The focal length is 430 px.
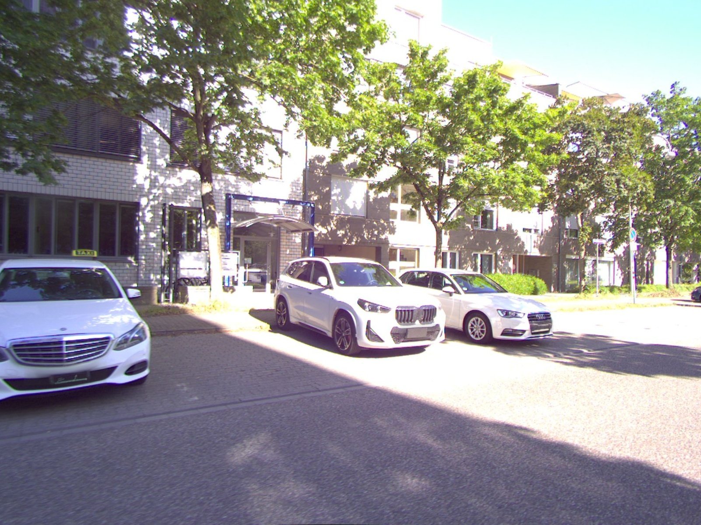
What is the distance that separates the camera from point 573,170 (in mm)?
22703

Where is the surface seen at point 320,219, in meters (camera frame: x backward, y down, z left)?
(-19.49, -1.86, 1.39)

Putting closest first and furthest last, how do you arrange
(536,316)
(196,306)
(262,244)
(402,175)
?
(536,316), (196,306), (402,175), (262,244)

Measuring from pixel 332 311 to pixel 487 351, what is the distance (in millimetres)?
2917

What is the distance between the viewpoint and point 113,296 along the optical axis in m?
5.52

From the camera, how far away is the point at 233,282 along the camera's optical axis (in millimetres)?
14207

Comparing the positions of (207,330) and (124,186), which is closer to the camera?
(207,330)

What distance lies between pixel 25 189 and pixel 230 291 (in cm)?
743

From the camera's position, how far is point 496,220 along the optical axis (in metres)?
26.3

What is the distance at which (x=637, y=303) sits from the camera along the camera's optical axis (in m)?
18.8

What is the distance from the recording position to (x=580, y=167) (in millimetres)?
19379

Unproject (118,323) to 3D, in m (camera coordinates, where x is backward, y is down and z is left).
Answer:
(-4.73, 0.66, 2.60)

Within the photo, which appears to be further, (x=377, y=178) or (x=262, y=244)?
(x=262, y=244)

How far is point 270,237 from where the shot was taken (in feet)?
68.2

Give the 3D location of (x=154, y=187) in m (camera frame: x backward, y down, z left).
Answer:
(-15.70, -2.65, 7.30)

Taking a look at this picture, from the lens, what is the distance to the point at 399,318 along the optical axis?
23.1 ft

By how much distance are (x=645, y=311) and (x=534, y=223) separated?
44.6 feet

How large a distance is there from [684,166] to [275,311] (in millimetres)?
24845

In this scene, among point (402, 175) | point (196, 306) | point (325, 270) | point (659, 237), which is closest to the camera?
point (325, 270)

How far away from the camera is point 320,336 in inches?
338

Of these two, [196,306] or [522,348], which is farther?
[196,306]

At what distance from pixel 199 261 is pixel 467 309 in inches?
349

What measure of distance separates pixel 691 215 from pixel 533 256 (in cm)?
860
